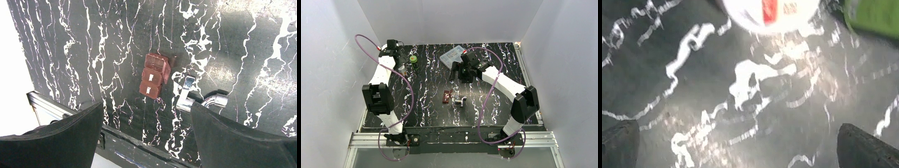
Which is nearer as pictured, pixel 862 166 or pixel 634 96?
pixel 862 166

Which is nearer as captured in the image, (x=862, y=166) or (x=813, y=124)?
(x=862, y=166)

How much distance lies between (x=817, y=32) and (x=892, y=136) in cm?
12.2

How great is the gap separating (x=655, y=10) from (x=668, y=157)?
12.1 cm

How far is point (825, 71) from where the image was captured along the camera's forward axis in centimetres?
30.0

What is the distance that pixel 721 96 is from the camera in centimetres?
29.2

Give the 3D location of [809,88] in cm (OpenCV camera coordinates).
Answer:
(4.9, 0.4, 30.2)

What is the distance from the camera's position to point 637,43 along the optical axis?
27.1 cm

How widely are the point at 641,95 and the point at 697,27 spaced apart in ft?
0.23

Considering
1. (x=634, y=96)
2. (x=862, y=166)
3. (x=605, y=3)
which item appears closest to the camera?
(x=862, y=166)

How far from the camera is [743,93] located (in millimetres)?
294

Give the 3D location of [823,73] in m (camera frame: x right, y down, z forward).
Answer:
(0.061, -0.009, 0.300)

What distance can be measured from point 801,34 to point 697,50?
0.08 meters

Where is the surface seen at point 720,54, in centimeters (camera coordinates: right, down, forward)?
(-2.3, -2.3, 28.3)

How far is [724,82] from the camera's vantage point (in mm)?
289

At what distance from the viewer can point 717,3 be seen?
0.892 feet

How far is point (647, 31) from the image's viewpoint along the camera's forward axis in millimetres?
270

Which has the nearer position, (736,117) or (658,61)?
(658,61)

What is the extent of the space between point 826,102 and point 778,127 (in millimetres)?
46

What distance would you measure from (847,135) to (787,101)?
0.539 feet

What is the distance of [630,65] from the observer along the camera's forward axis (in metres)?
0.27

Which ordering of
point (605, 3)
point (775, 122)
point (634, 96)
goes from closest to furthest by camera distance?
point (605, 3) → point (634, 96) → point (775, 122)

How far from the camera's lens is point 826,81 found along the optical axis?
303 mm
